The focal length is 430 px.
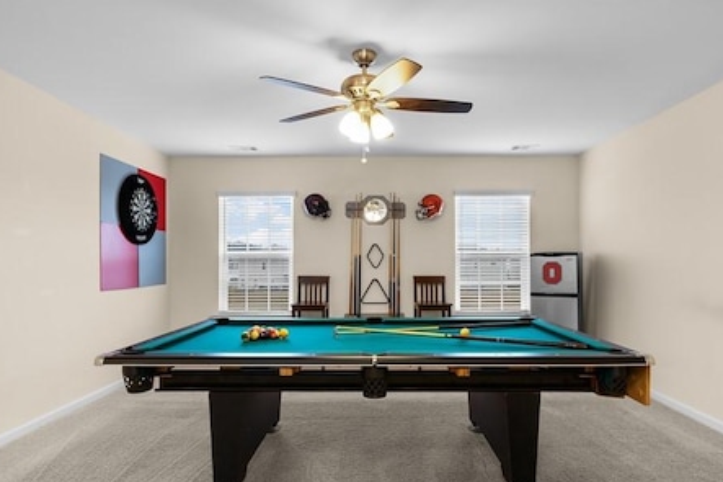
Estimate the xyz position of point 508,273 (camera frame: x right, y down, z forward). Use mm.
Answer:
(1847, 425, 5356)

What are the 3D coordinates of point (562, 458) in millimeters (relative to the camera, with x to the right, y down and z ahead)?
(1233, 1338, 2543)

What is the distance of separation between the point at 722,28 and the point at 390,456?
311 cm

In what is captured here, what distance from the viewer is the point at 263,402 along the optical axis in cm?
267

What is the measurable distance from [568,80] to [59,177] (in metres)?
3.96

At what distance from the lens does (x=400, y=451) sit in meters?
2.67

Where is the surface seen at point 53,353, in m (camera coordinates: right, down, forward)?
(-2.39, 0.88, 3.34)

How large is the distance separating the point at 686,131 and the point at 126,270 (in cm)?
518

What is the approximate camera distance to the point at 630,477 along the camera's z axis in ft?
7.53

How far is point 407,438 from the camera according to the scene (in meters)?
2.87

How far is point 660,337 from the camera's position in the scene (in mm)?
3682

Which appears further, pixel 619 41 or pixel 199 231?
pixel 199 231

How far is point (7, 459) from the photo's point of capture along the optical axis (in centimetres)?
261

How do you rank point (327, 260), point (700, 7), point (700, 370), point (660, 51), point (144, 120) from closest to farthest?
point (700, 7) < point (660, 51) < point (700, 370) < point (144, 120) < point (327, 260)

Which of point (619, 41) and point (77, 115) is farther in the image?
point (77, 115)

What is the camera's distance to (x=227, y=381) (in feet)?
6.14

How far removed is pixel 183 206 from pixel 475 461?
4410mm

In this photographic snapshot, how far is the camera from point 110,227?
4.12 meters

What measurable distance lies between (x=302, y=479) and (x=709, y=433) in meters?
2.85

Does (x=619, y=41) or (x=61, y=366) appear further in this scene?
(x=61, y=366)

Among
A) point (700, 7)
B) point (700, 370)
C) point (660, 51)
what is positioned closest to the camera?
point (700, 7)

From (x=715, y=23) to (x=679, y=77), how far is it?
2.45 feet

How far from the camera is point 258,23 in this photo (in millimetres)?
2384
